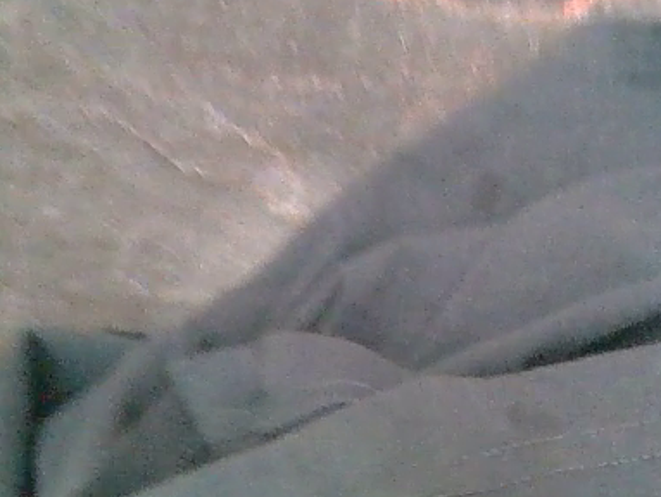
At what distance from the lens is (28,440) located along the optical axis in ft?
0.690

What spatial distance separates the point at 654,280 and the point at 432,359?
0.060 m

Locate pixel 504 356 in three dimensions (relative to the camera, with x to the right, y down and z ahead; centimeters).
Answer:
(4.2, 2.6, 15.8)

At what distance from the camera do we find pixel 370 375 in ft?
0.479

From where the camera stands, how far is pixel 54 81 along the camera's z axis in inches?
11.53

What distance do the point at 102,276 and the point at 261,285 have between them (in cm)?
6.3

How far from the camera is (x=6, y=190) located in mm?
282

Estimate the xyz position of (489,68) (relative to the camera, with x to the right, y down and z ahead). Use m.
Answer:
(0.062, -0.069, 0.259)

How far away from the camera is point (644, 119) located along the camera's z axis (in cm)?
24.0

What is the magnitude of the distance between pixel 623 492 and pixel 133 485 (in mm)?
127

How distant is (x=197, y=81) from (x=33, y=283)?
100 mm

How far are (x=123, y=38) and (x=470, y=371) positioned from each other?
0.213 metres

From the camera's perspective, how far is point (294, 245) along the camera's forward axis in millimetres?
250

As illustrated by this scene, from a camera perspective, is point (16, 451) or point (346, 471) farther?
point (16, 451)

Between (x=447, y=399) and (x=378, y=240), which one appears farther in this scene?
(x=378, y=240)

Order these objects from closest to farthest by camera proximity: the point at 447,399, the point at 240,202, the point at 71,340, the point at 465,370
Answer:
the point at 447,399 < the point at 465,370 < the point at 71,340 < the point at 240,202

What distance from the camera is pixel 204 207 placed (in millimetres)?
264

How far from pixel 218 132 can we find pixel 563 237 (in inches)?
5.78

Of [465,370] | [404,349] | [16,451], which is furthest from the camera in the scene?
[16,451]

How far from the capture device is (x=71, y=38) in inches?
11.73

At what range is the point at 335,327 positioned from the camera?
191mm

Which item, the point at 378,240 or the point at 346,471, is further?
the point at 378,240

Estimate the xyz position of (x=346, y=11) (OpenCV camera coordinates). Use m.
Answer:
(0.007, -0.095, 0.278)
